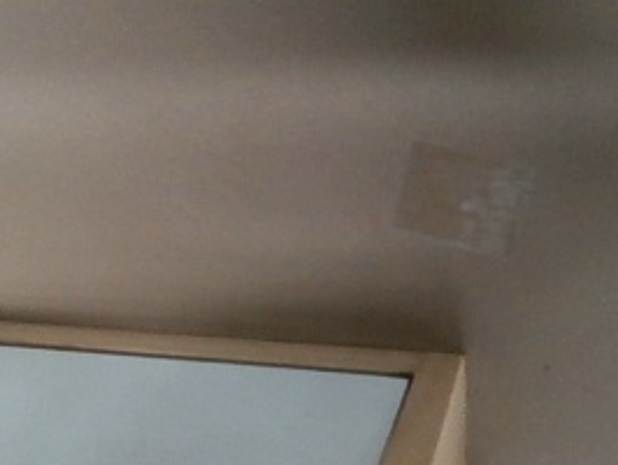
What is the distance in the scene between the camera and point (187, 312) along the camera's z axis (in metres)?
0.255

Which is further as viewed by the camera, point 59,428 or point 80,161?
point 80,161

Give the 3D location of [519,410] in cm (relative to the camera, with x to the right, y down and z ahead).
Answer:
(5.5, 4.7, 23.8)

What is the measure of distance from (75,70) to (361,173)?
0.080 metres

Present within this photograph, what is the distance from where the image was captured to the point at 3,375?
24.2 centimetres

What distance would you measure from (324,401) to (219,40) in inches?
3.60

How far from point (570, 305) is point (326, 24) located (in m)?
0.089

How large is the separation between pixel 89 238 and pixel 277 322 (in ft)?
0.195

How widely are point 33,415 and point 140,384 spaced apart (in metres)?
0.029

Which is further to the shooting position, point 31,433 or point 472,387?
point 472,387

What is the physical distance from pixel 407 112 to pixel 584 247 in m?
0.052

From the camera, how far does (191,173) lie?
0.783 feet

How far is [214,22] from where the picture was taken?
22.2cm

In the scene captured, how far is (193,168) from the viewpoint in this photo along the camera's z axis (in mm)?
238

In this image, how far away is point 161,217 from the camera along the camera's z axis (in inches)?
9.68

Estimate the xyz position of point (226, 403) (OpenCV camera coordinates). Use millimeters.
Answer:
(-21, 43, 222)

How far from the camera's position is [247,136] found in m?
0.230

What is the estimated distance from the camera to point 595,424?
0.764 feet

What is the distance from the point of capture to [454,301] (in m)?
0.231

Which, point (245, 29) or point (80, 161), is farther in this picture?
point (80, 161)

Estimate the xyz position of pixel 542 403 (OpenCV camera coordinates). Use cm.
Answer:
(6.0, 4.4, 23.5)
